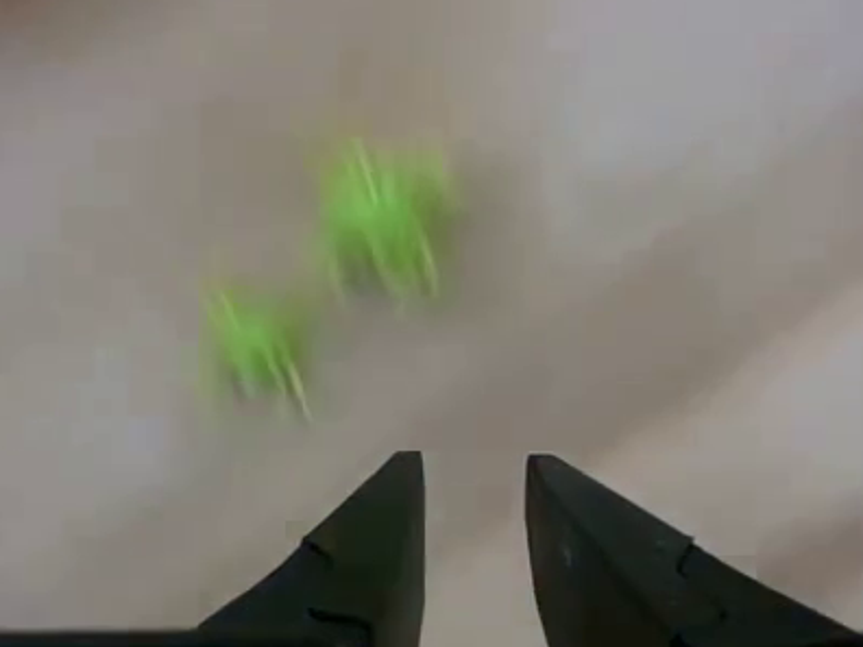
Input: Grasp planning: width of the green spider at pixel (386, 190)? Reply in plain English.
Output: I'd say 2.4 cm.
